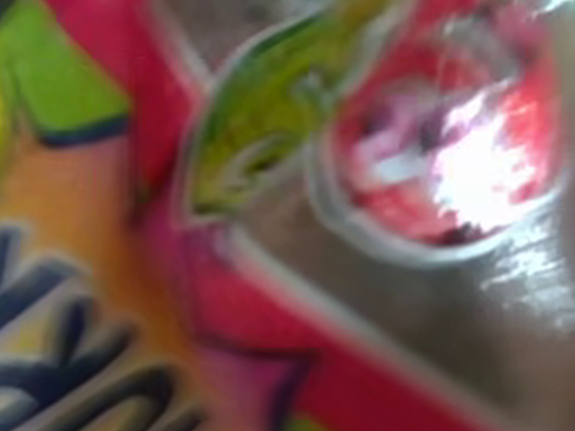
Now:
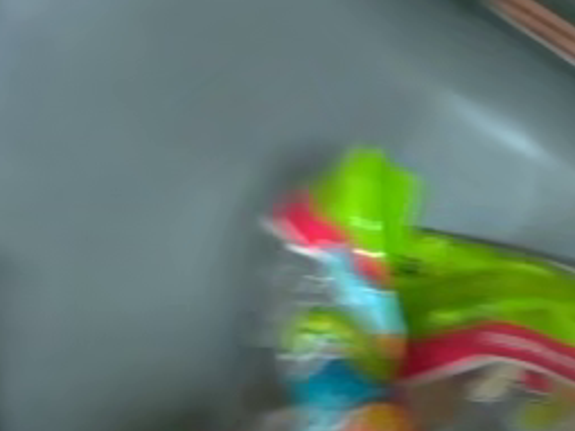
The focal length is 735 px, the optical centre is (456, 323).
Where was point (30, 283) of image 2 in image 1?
out of view
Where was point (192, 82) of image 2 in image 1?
out of view
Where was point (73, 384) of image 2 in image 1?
out of view
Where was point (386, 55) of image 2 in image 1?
out of view
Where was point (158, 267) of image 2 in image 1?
out of view
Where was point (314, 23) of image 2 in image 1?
out of view
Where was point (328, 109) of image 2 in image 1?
out of view
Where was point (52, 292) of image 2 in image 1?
out of view
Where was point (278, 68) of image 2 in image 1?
out of view
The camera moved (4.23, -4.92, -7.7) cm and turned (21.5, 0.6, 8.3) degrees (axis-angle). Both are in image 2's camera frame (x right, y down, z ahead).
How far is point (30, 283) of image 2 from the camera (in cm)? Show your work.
In image 1: out of view, so can't triangulate
Estimated depth ~ 17.1 cm
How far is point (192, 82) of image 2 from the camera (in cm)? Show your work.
In image 1: out of view, so can't triangulate
Estimated depth ~ 16.9 cm
